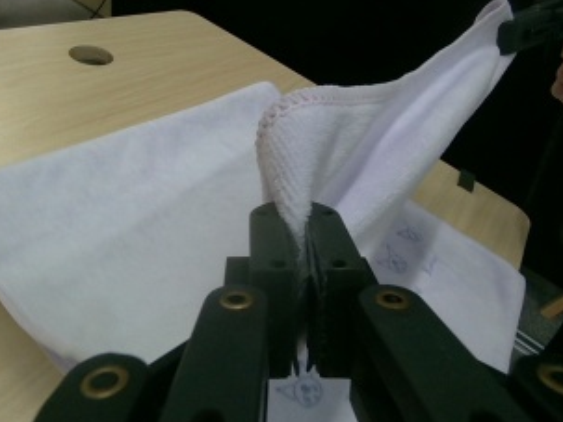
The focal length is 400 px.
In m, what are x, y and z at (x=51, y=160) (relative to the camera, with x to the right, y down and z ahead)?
(-0.192, -0.042, 0.322)

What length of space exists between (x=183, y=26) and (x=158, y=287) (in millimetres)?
472

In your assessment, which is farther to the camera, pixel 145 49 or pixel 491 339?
pixel 145 49

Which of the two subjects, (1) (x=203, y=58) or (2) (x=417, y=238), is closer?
(2) (x=417, y=238)

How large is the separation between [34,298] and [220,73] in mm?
382

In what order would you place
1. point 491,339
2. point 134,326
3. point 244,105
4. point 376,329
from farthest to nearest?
1. point 244,105
2. point 491,339
3. point 134,326
4. point 376,329

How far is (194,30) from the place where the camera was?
0.60m

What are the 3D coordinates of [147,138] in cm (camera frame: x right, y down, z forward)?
(-13.1, -7.1, 38.6)

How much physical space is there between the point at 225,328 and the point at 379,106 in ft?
0.45

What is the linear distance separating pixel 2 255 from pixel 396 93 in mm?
258

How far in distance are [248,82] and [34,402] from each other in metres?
0.44

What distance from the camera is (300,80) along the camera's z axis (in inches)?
23.38

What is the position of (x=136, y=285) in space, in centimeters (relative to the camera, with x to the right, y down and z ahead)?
(-10.0, 5.1, 27.1)

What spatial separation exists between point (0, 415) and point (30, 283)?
8.0 cm

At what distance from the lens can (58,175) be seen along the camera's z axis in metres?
0.31

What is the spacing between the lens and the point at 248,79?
0.54m

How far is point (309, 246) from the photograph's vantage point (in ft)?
0.31

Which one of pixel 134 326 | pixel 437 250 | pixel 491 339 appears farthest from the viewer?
pixel 437 250

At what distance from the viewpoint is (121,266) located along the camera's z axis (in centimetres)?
27.8

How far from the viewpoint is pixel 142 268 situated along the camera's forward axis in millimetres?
282

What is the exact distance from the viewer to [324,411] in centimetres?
25.3

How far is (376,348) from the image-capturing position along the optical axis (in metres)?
0.06

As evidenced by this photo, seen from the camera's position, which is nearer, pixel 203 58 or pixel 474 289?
pixel 474 289
